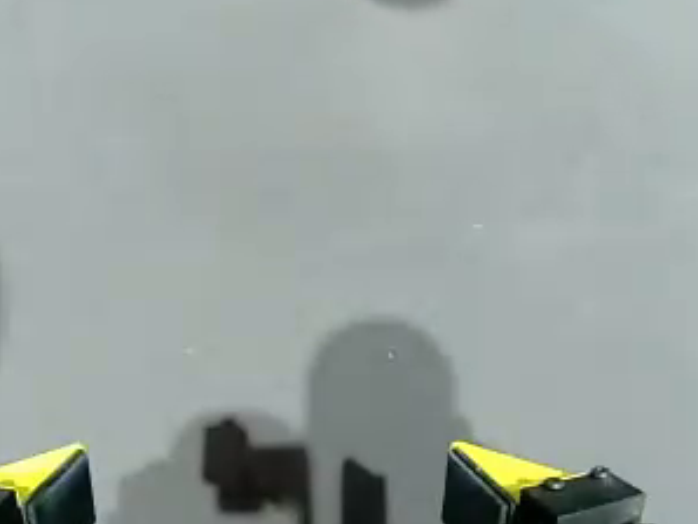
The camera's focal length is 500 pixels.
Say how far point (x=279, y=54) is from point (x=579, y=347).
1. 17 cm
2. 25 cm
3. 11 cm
2. 25 cm
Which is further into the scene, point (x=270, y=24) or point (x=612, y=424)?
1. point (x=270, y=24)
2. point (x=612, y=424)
1. point (x=270, y=24)
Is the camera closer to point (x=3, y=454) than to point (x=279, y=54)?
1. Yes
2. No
1. Yes
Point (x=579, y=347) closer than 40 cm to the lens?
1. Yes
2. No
1. Yes
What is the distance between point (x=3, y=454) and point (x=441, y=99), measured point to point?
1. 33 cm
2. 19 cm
1. 33 cm
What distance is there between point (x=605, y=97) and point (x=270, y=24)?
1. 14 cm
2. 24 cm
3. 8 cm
2. 24 cm
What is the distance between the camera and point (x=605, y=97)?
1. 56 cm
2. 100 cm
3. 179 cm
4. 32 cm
4. 32 cm
